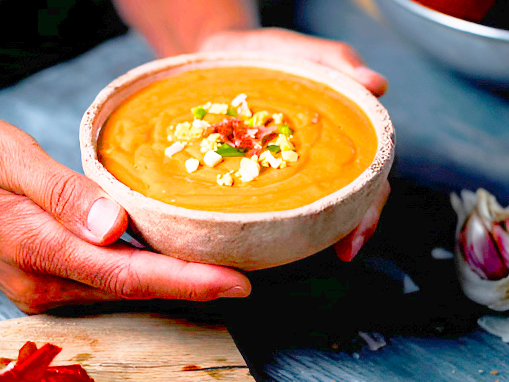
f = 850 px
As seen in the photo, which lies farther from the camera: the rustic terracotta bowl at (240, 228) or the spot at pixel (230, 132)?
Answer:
The more distant is the spot at pixel (230, 132).
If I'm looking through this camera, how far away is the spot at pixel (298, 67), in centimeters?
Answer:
Around 45.1 cm.
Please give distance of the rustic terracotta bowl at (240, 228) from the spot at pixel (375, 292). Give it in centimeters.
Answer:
Roughly 12.9 cm in a straight line.
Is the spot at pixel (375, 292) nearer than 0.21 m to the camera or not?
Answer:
no
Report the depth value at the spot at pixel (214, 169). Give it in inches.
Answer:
It's roughly 15.2 in from the lens.
